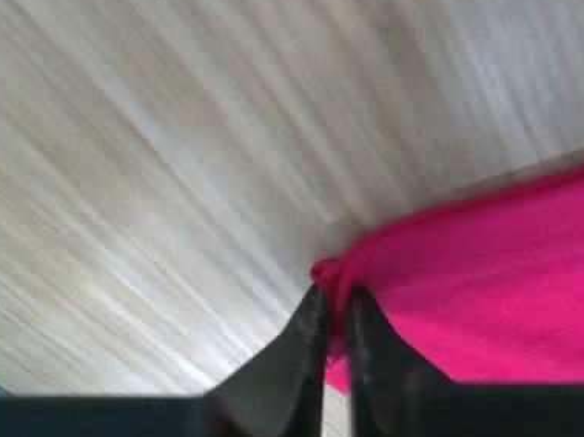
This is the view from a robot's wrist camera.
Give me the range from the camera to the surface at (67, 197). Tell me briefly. Looks like 0.136 m.
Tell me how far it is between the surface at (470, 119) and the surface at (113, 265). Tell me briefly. 0.090 m
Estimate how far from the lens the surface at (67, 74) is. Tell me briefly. I'd say 0.117 m.
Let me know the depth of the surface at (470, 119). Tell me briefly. Somewhere near 0.114 m.
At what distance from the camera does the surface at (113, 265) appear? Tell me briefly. Maybe 0.150 m.
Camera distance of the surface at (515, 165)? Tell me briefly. Approximately 0.119 m.
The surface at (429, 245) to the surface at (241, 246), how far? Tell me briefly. roughly 0.043 m
